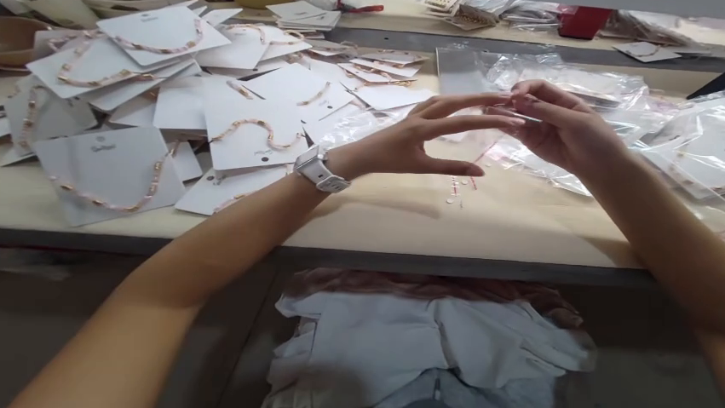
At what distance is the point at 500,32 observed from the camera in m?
0.49

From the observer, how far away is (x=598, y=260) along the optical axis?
0.23 m

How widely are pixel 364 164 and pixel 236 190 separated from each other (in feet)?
0.50

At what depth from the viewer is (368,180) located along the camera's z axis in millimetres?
307

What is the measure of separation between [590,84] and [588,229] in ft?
0.96

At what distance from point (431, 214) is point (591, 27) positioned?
2.276 feet

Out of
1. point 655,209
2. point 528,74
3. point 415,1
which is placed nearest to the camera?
point 655,209

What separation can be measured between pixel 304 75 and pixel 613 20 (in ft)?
2.48

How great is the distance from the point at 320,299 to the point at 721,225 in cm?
47.9

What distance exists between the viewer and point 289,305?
43.2cm

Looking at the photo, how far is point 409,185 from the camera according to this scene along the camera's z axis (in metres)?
0.29

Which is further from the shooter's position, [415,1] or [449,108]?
[415,1]

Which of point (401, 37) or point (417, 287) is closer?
point (417, 287)

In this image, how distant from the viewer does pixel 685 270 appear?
0.19 metres

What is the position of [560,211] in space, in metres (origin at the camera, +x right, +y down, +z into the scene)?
(0.202, 0.012, 0.253)

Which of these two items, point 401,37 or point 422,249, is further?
point 401,37

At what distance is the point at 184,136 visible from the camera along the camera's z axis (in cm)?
31.7

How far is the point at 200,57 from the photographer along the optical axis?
332mm

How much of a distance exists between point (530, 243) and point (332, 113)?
0.29 metres

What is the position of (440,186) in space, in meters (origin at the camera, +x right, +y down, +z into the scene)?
(0.085, -0.024, 0.287)

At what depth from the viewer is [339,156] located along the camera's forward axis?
0.731ft

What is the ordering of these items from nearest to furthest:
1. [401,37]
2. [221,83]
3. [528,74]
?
[221,83] → [528,74] → [401,37]

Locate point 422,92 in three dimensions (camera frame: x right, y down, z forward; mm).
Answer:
(89, -220, 364)
